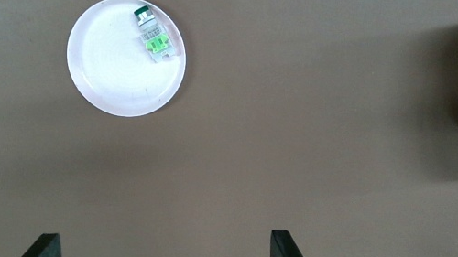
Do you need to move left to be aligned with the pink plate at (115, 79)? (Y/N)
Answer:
Y.
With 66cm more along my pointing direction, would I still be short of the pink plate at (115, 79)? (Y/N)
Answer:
N.
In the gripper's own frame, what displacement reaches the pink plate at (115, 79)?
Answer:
Left: 11.1cm, up: 6.8cm, forward: 41.4cm.
